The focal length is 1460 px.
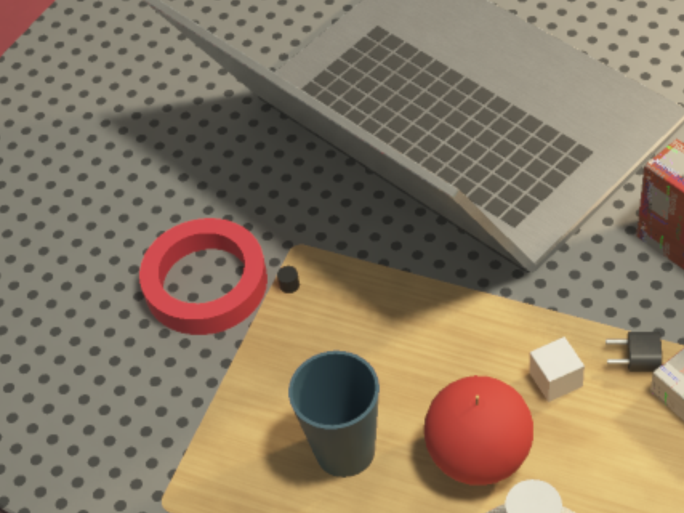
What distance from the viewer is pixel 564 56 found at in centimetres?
139.0

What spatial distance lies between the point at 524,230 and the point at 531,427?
22.3cm

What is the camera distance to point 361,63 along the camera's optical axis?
55.47 inches

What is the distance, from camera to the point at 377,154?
1137 millimetres

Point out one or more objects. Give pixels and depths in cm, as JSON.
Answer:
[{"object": "laptop", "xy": [463, 109], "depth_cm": 136.0}, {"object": "charger", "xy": [639, 351], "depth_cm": 117.4}]

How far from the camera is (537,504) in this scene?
78.3 cm

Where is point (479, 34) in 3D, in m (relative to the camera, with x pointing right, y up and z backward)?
(0.133, 0.215, -1.419)

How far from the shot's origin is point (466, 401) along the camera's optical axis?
1.096 meters

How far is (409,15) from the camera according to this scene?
1.444 metres

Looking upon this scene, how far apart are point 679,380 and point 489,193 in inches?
10.02

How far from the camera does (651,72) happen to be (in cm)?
138.3

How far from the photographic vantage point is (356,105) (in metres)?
1.378

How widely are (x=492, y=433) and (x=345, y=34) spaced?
507 mm

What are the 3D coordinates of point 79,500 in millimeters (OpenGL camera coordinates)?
(-210, -195, -1165)
